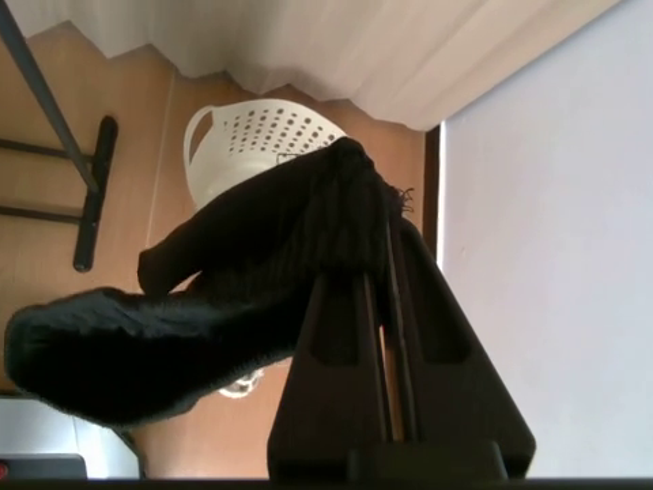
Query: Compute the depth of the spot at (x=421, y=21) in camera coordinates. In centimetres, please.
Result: About 97.8 cm.
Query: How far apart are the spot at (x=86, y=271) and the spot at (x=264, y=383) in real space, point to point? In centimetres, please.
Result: About 54.2 cm.
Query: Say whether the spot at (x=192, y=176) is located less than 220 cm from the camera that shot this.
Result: Yes.
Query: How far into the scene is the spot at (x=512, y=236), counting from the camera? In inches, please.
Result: About 42.5 in.
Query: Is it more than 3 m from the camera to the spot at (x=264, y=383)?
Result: No.
